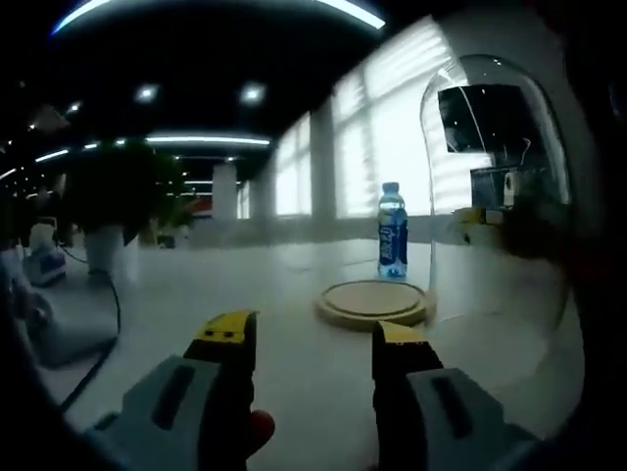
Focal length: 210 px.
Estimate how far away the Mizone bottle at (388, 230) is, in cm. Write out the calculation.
Actual size ≈ 6.4 cm
Endpoints: (378, 230), (407, 230)
Size in the image = 407 − 378 = 29 px
Depth = focal length × actual size / size in the image = 210 × 6.4 / 29 = 46.3 cm
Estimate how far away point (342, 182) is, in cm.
256.0
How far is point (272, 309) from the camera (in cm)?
27.9
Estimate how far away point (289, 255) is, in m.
0.82
